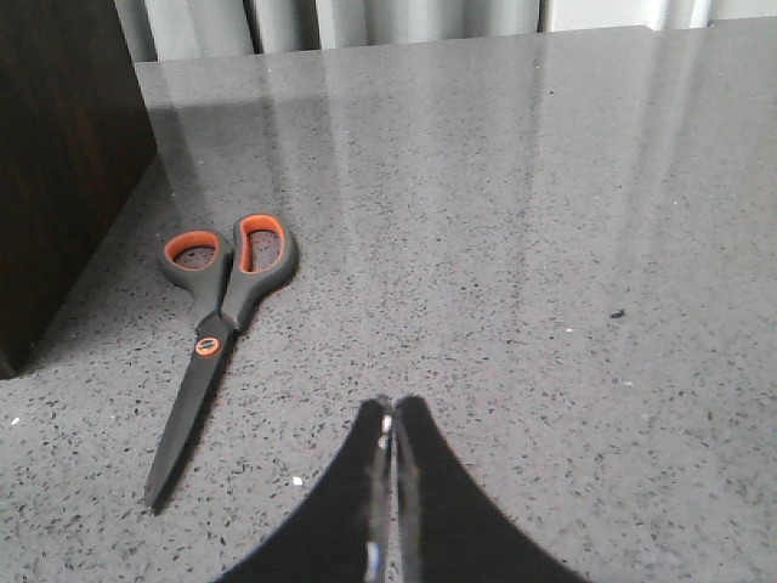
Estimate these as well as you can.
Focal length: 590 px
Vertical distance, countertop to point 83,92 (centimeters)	8
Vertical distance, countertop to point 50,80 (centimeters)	10
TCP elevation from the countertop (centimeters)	10
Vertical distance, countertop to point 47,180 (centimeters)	6
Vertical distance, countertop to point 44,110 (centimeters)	9
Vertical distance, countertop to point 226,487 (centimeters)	0
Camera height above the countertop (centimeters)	20
